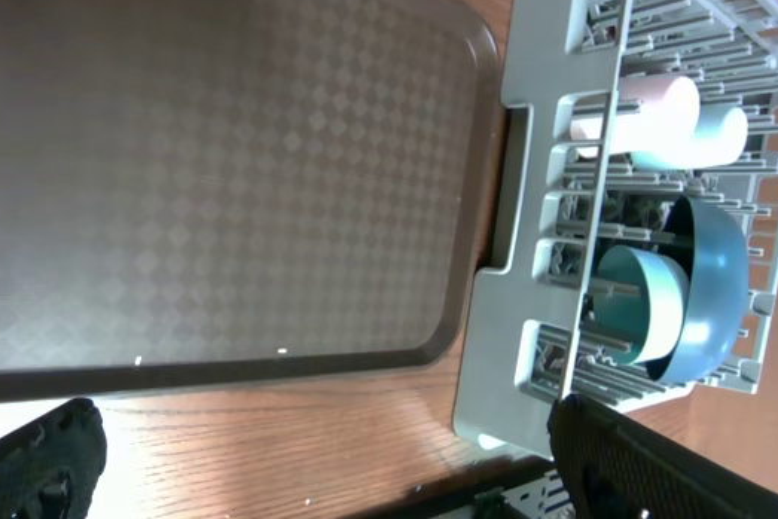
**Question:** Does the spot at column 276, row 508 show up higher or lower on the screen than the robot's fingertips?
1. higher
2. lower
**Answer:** 2

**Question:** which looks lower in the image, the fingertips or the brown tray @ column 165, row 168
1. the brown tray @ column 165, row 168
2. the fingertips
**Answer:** 2

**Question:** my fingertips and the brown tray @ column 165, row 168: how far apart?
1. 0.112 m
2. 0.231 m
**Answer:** 2

